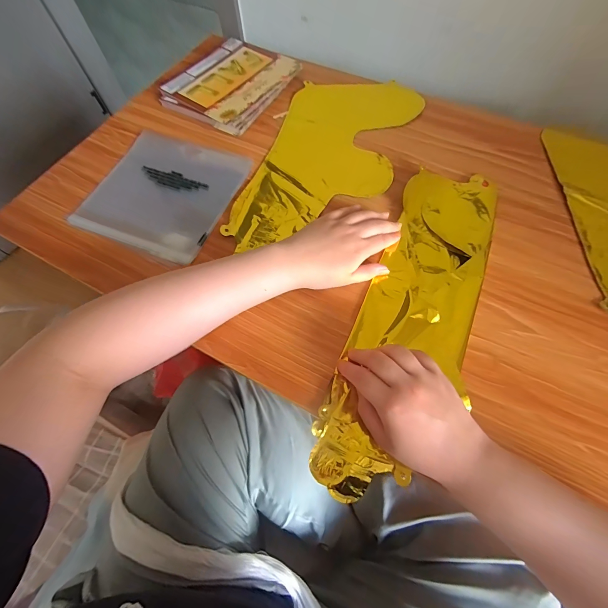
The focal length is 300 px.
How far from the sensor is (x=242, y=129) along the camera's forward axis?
48.9 centimetres

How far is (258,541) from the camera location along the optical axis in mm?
511

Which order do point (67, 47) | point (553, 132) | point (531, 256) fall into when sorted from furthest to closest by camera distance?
point (67, 47) > point (553, 132) > point (531, 256)

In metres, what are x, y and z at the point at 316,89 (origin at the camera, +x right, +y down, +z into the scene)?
(0.021, -0.376, 0.531)

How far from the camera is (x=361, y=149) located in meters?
0.475

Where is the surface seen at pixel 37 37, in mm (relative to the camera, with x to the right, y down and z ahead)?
(-971, -969, 1103)

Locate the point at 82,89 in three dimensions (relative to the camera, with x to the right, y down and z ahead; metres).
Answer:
(-0.938, -0.912, 1.287)

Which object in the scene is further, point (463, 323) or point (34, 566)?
point (34, 566)

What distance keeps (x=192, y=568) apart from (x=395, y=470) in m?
0.306

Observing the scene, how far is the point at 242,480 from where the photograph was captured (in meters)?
0.440

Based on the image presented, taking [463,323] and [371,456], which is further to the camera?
[463,323]

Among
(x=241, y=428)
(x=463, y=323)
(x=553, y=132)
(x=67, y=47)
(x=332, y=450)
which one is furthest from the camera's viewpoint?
(x=67, y=47)

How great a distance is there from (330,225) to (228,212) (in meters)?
0.157

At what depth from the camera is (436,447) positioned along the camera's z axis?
10.10 inches

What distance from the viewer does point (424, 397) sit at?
268 mm

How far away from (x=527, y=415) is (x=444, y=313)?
0.420 ft

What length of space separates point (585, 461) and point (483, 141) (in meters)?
0.453

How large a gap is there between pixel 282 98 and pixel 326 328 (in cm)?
43.2

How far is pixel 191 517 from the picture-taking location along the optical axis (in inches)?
16.20

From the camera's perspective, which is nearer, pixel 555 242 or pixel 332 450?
pixel 332 450

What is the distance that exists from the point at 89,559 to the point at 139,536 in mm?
156

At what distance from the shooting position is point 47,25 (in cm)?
110.1

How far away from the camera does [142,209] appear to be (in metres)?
0.442
